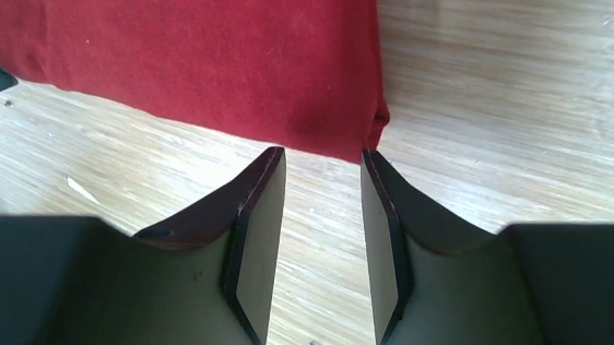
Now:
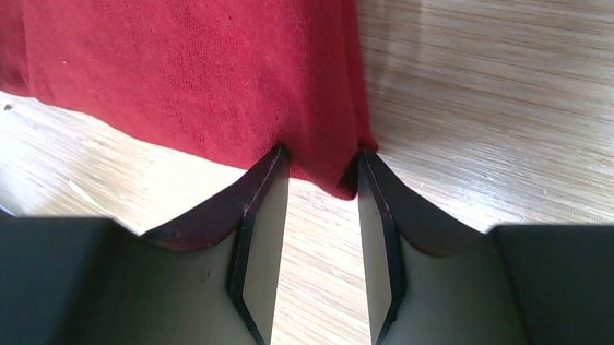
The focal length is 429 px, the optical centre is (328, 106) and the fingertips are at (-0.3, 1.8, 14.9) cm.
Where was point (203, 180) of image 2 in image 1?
[212, 162]
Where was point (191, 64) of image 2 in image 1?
[215, 37]
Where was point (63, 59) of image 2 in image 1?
[87, 38]
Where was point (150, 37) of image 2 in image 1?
[177, 11]
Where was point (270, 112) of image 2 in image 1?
[292, 79]
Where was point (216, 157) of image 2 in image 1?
[233, 129]
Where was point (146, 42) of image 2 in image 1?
[173, 16]
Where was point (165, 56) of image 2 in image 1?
[190, 29]
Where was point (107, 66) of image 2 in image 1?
[133, 41]
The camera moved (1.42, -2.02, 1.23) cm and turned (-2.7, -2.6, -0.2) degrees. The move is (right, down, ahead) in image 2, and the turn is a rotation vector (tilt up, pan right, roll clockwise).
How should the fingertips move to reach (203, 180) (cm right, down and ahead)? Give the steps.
In image 1: (212, 162)
Lens distortion: small
With the camera's turn undone = (212, 162) rotated by (2.7, 2.6, 0.2) degrees = (233, 141)
Disparity in y = 141 − 180 = -39 px
Pixels from centre = 141 − 106 = 35 px
Depth = (focal length × move down − pixels from centre × move ahead) ÷ disparity = (429 × (-2.02) − 35 × 1.23) ÷ (-39) = (-866.58 − 43.05) ÷ (-39) = -909.63 ÷ (-39) = 23.3 cm
Right of the camera = (x − centre x) × depth ÷ focal length = (203 − 328) × 23.3 ÷ 429 = -6.8 cm
Down from the camera = (y − centre y) × depth ÷ focal length = (180 − 106) × 23.3 ÷ 429 = 4.0 cm
From the fingertips = (right, down, depth) − fingertips = (-6.8, 4.0, 23.3) − (-0.3, 1.8, 14.9) = (-6.5, 2.2, 8.4) cm
Between the fingers? no
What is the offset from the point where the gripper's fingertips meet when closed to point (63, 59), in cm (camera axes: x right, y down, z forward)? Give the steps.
In image 1: (87, 38)
Lens distortion: small
With the camera's turn undone = (87, 38) rotated by (2.7, 2.6, 0.2) degrees = (110, 18)
Disparity in x = 110 − 63 = 47 px
Pixels from centre = 110 − 328 = -218 px
Depth = (focal length × move right − pixels from centre × move ahead) ÷ disparity = (429 × 1.42 − (-218) × 1.23) ÷ 47 = (609.18 − (-268.14)) ÷ 47 = 877.32 ÷ 47 = 18.7 cm
Right of the camera ≈ -11.7 cm
Down from the camera ≈ -2.1 cm
From the fingertips = (right, down, depth) − fingertips = (-11.7, -2.1, 18.7) − (-0.3, 1.8, 14.9) = (-11.4, -3.9, 3.8) cm
Between the fingers? no
